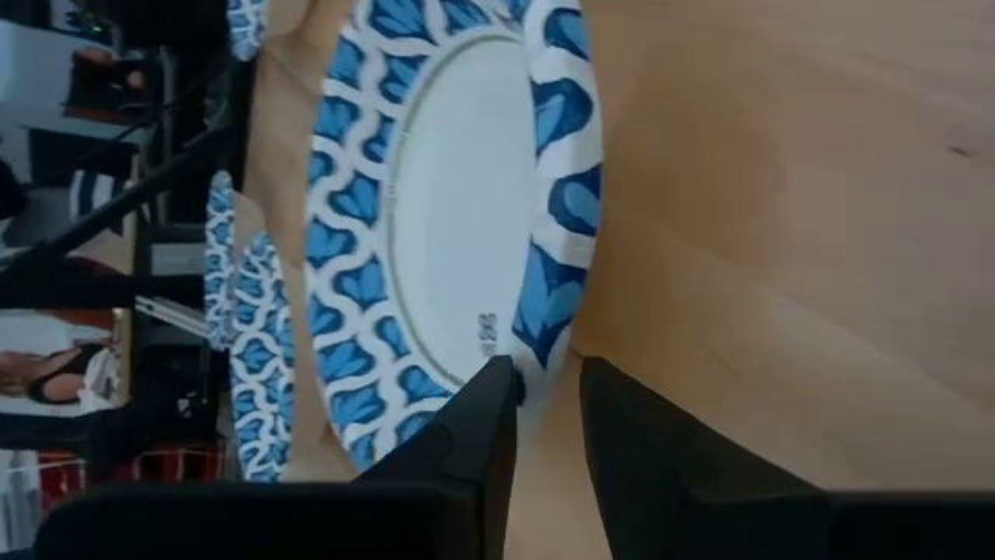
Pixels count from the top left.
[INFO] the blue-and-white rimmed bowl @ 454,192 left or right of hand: left
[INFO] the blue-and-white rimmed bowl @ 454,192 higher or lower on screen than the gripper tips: higher
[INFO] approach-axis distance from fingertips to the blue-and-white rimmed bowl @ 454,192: 3.4 inches
